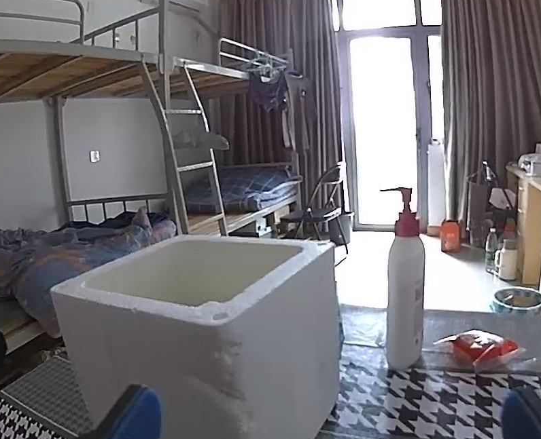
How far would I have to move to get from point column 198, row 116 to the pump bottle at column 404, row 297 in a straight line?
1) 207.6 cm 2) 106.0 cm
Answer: 1) 207.6 cm
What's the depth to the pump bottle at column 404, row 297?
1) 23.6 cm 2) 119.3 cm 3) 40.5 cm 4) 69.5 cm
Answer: 3) 40.5 cm
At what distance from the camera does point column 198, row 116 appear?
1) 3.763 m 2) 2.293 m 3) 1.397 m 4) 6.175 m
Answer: 2) 2.293 m
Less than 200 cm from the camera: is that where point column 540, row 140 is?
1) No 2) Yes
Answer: 1) No
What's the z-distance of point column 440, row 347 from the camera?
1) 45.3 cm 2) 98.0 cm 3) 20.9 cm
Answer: 1) 45.3 cm
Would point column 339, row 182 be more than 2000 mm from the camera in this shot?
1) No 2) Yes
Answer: 2) Yes
